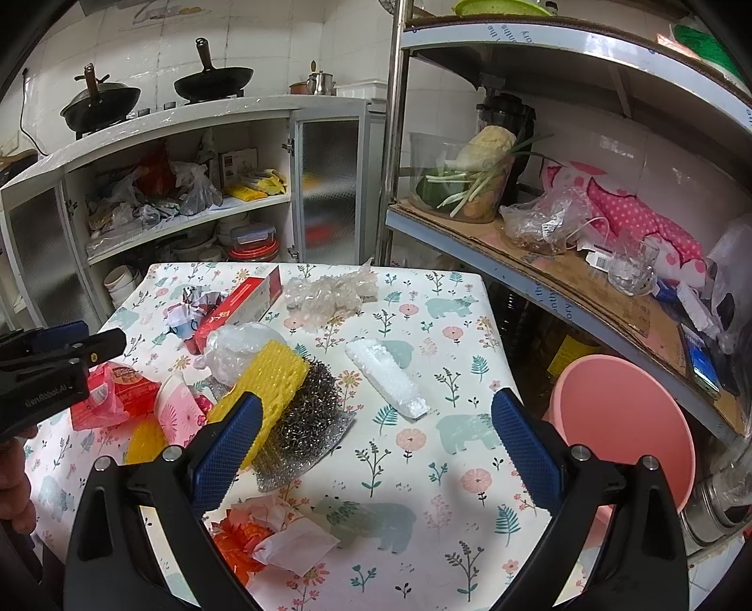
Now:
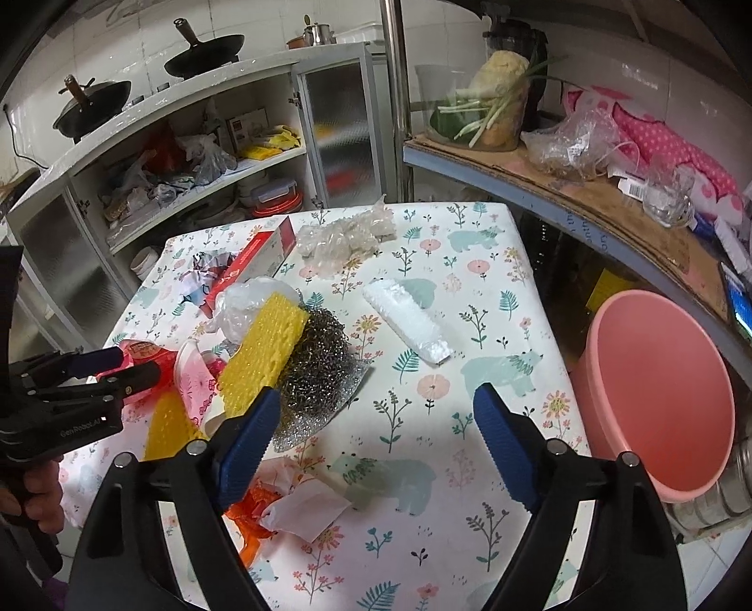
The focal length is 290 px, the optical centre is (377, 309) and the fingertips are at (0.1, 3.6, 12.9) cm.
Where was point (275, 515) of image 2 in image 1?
[271, 550]
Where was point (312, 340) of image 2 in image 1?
[307, 388]
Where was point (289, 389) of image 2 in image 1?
[283, 432]
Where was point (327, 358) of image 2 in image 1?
[320, 407]
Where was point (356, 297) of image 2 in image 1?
[339, 352]
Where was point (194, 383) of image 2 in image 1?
[180, 416]
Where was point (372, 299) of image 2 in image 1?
[355, 356]
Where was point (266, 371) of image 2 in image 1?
[267, 413]
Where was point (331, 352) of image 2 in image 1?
[324, 402]
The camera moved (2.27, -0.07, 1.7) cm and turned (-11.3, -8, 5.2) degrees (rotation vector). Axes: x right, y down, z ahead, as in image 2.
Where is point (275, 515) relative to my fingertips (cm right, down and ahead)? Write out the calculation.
Same point in image 1: (271, 550)
Lens distortion: significant, but it mostly cancels in the depth
Without the rotation = (271, 550) rotated by (11.3, 8, -5.2) degrees = (341, 466)
Shift in x = 341 − 275 = 66 px
Pixels from centre = 341 − 377 = -36 px
Depth = (focal length × move right − pixels from centre × move ahead) ÷ shift = (290 × 2.27 − (-36) × 1.7) ÷ 66 = (658.3 − (-61.2)) ÷ 66 = 719.5 ÷ 66 = 10.9 cm
Right of the camera ≈ -5.0 cm
Down from the camera ≈ 10.1 cm
Offset = (right, down, depth) − fingertips = (-5.0, 10.1, 10.9) − (0.1, 3.6, 12.9) = (-5.1, 6.5, -2.0) cm
Between the fingers? no
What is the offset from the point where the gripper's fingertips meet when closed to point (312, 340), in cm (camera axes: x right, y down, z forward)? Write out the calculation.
Same point in image 1: (307, 388)
Lens distortion: small
Without the rotation = (307, 388) rotated by (11.3, 8, -5.2) degrees = (355, 332)
Shift in x = 355 − 312 = 43 px
Pixels from centre = 355 − 377 = -22 px
Depth = (focal length × move right − pixels from centre × move ahead) ÷ shift = (290 × 2.27 − (-22) × 1.7) ÷ 43 = (658.3 − (-37.4)) ÷ 43 = 695.7 ÷ 43 = 16.2 cm
Right of the camera = (x − centre x) × depth ÷ focal length = (312 − 377) × 16.2 ÷ 290 = -3.6 cm
Down from the camera = (y − centre y) × depth ÷ focal length = (340 − 309) × 16.2 ÷ 290 = 1.7 cm
Offset = (right, down, depth) − fingertips = (-3.6, 1.7, 16.2) − (0.1, 3.6, 12.9) = (-3.7, -1.9, 3.3) cm
Between the fingers? no
